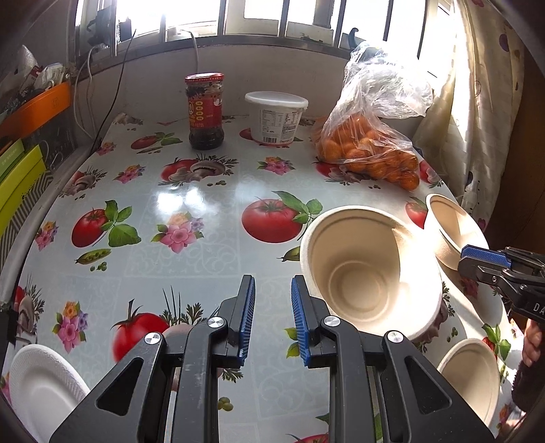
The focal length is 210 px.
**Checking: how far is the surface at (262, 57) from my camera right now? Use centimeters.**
36.5 centimeters

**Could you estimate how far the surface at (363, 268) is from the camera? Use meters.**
0.194 meters

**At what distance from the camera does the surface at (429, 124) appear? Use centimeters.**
46.1 centimeters

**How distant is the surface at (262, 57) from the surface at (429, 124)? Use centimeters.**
53.5 centimeters

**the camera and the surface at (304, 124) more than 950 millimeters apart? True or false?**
False

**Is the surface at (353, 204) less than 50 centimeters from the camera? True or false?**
True

